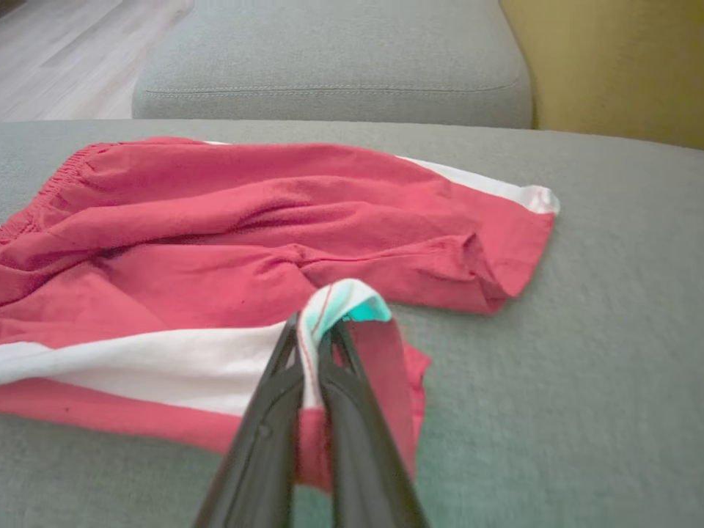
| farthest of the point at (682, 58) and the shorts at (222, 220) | point at (682, 58) |
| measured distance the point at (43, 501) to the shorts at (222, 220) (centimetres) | 16.2 |
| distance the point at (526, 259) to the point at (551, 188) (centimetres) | 9.1 |
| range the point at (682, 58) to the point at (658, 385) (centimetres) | 35.5 |
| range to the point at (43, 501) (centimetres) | 13.6 |
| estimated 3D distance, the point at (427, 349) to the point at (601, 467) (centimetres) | 8.7 |
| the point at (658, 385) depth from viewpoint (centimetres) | 18.2 |
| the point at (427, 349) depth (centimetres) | 18.6 |
